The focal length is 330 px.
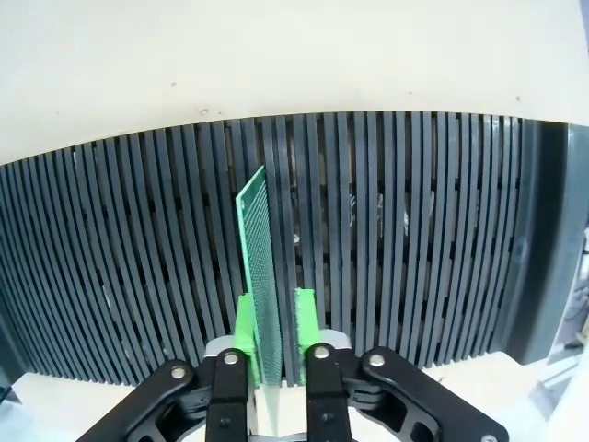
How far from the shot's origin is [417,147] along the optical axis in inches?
6.70

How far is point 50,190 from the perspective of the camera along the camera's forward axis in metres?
0.170

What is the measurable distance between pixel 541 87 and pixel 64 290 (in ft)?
1.200

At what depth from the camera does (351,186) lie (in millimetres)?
179

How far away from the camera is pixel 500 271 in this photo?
0.197 m

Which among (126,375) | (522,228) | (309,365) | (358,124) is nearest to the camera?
(309,365)

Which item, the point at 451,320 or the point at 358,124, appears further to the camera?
the point at 451,320

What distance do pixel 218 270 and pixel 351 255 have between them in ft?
0.257

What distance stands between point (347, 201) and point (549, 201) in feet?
0.441

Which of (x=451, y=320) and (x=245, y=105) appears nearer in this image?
(x=245, y=105)

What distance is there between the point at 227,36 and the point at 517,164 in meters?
0.191

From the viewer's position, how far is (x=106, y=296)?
195 mm

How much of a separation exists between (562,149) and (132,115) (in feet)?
0.863

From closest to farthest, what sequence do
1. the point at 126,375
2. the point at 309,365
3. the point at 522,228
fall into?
the point at 309,365 → the point at 522,228 → the point at 126,375

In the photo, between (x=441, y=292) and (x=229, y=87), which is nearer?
(x=229, y=87)

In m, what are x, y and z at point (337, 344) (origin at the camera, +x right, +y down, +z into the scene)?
(0.014, 0.041, 0.111)

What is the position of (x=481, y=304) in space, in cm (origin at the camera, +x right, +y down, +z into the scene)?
(13.2, 5.5, 20.9)

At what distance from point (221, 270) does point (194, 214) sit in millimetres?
36

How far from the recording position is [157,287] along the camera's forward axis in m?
0.190

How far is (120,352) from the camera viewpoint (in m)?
0.206

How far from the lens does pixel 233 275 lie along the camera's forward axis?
0.191m

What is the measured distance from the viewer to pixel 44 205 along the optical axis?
0.173 metres

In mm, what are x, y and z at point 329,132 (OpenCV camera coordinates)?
(17, -49, 166)
